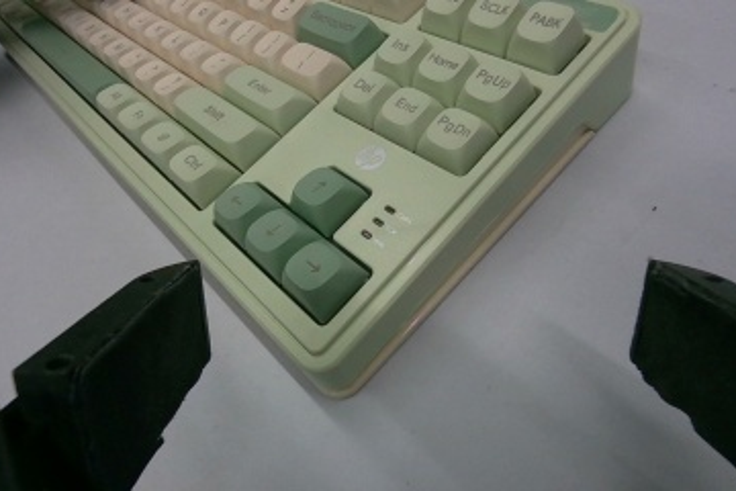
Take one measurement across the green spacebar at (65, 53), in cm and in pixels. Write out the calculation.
True size ≈ 1.7 cm
Edge pixels: (54, 68), (75, 43)
Size in pixels = √((75 - 54)² + (68 - 43)²) = 33 px
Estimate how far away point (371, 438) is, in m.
0.118
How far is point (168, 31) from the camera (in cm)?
20.7
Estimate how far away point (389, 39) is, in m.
0.154
